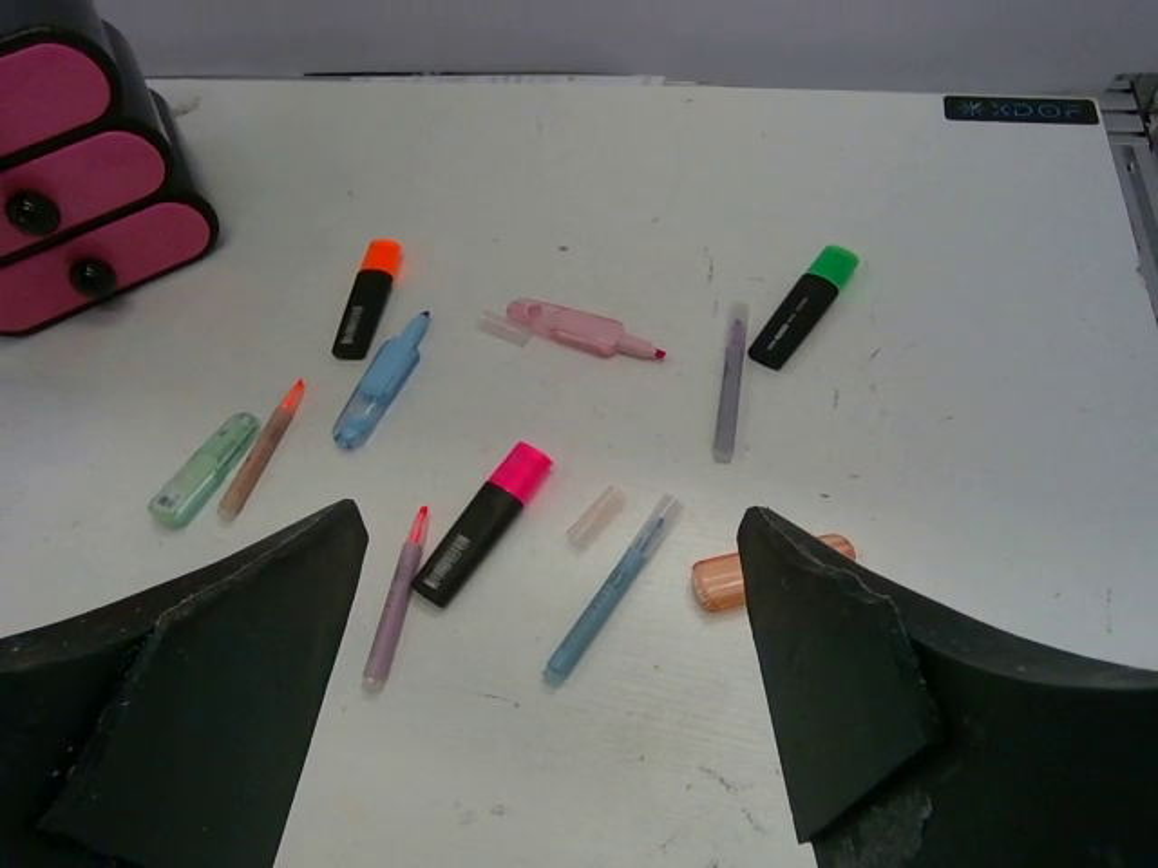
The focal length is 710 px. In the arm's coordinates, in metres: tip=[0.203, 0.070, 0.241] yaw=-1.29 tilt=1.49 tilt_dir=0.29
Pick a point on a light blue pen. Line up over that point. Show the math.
Light blue pen: at (569, 651)
Spot straight below the gripper: (630, 751)
Error right in the image ≈ -0.029 m
Error up in the image ≈ 0.047 m
Image right, in the arm's axes = (cos(yaw), sin(yaw)) = (cos(-1.29), sin(-1.29)) = (0.277, -0.961)
Image up, in the arm's axes = (-sin(yaw), cos(yaw)) = (0.961, 0.277)
Move = error right × image right + error up × image up = -0.029 × (0.277, -0.961) + 0.047 × (0.961, 0.277) = (0.037, 0.041) m
Goal = tip + move = (0.203, 0.070) + (0.037, 0.041) = (0.240, 0.111) m
Length of the move = √(0.037² + 0.041²) = 0.055 m
Already lined up (within 0.02 m)? 0.055 ≥ 0.02, so no
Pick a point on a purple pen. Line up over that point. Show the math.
Purple pen: at (391, 619)
Spot straight below the gripper: (630, 751)
Error right in the image ≈ -0.126 m
Error up in the image ≈ 0.069 m
Image right, in the arm's axes = (cos(yaw), sin(yaw)) = (cos(-1.29), sin(-1.29)) = (0.277, -0.961)
Image up, in the arm's axes = (-sin(yaw), cos(yaw)) = (0.961, 0.277)
Move = error right × image right + error up × image up = -0.126 × (0.277, -0.961) + 0.069 × (0.961, 0.277) = (0.031, 0.140) m
Goal = tip + move = (0.203, 0.070) + (0.031, 0.140) = (0.234, 0.210) m
Length of the move = √(0.031² + 0.140²) = 0.143 m
Already lined up (within 0.02 m)? 0.143 ≥ 0.02, so no
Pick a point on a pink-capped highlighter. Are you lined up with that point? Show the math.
Pink-capped highlighter: at (581, 330)
Spot straight below the gripper: (630, 751)
Error right in the image ≈ -0.021 m
Error up in the image ≈ 0.261 m
Image right, in the arm's axes = (cos(yaw), sin(yaw)) = (cos(-1.29), sin(-1.29)) = (0.277, -0.961)
Image up, in the arm's axes = (-sin(yaw), cos(yaw)) = (0.961, 0.277)
Move = error right × image right + error up × image up = -0.021 × (0.277, -0.961) + 0.261 × (0.961, 0.277) = (0.245, 0.092) m
Goal = tip + move = (0.203, 0.070) + (0.245, 0.092) = (0.448, 0.162) m
Length of the move = √(0.245² + 0.092²) = 0.262 m
Lined up (within 0.02 m)? 0.262 ≥ 0.02, so no
